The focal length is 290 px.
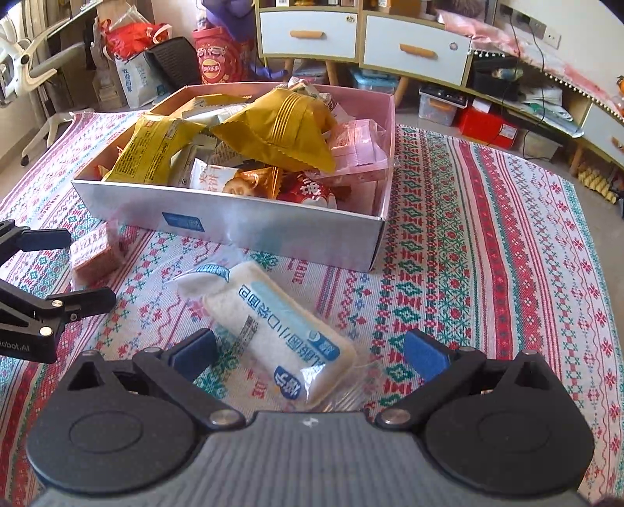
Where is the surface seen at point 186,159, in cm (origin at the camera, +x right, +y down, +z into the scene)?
(-9.6, -8.2, 20.0)

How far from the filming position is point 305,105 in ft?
0.512

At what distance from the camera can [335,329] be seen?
0.514ft

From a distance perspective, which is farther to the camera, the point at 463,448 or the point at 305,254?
the point at 305,254

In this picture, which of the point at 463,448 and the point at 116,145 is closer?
the point at 463,448

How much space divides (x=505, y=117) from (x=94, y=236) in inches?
48.35

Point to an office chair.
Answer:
(35, 78)

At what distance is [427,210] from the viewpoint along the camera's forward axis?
21.7 centimetres

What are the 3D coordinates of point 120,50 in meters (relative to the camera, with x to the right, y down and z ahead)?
(-0.936, -1.064, 0.895)

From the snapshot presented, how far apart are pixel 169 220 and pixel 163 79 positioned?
134.2 centimetres

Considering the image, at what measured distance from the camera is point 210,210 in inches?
6.54

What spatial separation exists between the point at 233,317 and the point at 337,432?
4.04 inches

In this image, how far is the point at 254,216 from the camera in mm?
162

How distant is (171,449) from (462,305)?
6.82 inches

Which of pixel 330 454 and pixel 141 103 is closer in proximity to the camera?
pixel 330 454

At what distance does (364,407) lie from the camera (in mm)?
129

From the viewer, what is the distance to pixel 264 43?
2.856 ft

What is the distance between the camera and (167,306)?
163 mm
